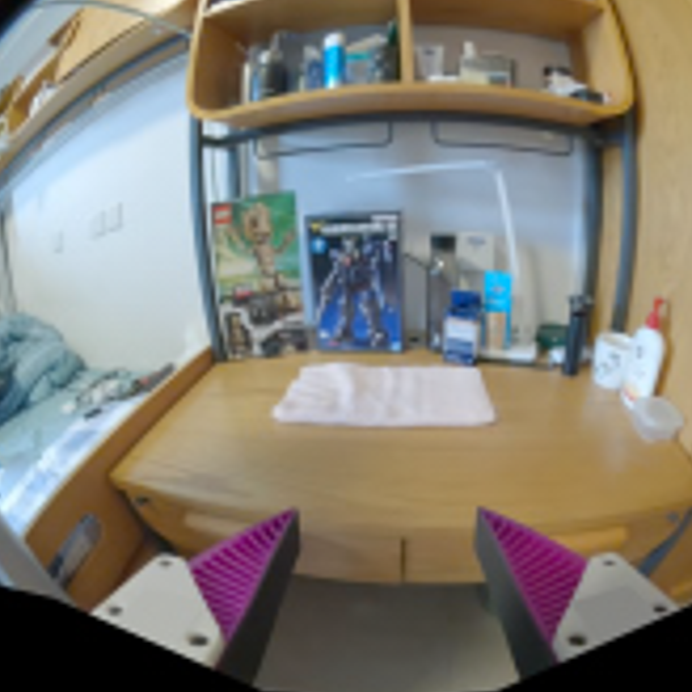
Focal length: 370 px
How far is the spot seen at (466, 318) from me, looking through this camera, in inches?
27 in
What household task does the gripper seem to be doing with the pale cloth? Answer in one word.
Folding
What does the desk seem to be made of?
The desk seems to be made of wood.
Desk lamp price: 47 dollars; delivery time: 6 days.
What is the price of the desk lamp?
47 dollars
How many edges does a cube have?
12 edges
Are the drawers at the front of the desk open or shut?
They are shut
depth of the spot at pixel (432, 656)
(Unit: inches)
30 in
